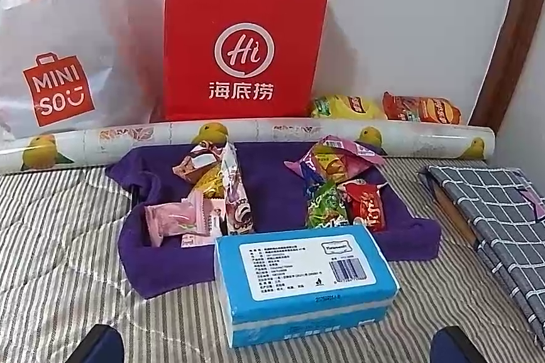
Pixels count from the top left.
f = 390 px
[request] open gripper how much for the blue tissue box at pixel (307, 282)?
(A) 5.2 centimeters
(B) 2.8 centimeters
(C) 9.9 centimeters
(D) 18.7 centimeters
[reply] (C)
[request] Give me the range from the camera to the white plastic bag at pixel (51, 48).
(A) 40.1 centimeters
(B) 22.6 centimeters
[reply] (A)
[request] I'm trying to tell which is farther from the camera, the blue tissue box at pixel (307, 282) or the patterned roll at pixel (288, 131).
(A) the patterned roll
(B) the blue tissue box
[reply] (A)
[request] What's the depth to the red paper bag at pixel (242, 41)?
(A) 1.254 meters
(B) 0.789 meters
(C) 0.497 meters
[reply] (C)
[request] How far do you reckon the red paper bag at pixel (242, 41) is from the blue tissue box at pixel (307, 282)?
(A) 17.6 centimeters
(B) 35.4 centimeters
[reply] (B)
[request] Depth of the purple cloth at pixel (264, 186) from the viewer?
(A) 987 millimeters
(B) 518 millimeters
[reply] (B)
